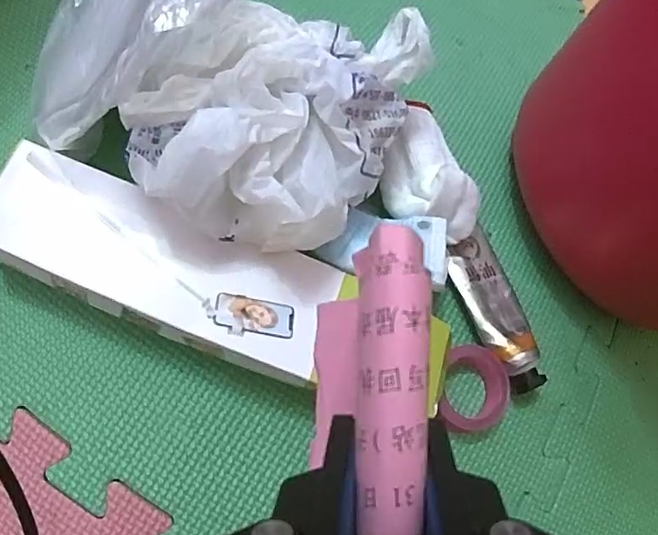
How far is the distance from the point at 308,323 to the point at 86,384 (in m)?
0.11

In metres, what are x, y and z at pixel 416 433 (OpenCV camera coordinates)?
(0.016, 0.031, 0.094)

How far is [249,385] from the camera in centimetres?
25.0

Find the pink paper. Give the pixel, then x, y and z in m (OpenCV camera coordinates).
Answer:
[390, 364], at (0.011, 0.018, 0.095)

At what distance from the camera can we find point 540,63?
1.282ft

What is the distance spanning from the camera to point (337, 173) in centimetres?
21.4

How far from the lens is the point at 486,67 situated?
1.211ft

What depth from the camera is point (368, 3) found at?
0.36 meters

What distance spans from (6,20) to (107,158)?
6.19 inches

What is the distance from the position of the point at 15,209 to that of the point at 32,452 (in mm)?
114

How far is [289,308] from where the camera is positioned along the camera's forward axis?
224 mm

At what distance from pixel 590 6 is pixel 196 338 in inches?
20.30

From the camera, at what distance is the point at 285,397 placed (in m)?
0.25

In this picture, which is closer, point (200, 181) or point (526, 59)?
point (200, 181)

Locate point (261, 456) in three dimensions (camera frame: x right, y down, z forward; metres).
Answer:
(-0.034, 0.090, 0.240)

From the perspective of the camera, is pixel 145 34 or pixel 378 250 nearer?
pixel 378 250

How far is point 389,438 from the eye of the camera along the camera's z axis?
92 millimetres

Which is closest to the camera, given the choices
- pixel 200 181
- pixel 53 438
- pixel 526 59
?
pixel 200 181
